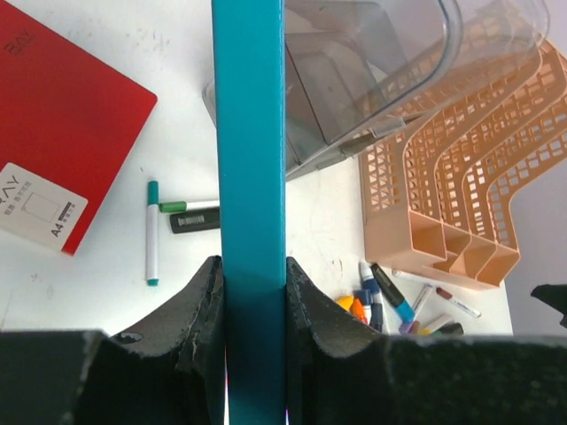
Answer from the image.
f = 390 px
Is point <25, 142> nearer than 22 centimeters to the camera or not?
No
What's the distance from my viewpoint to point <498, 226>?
77.4 centimeters
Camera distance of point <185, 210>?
45.8 centimeters
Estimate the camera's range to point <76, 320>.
36.2 centimeters
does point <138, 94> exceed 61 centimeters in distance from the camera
No
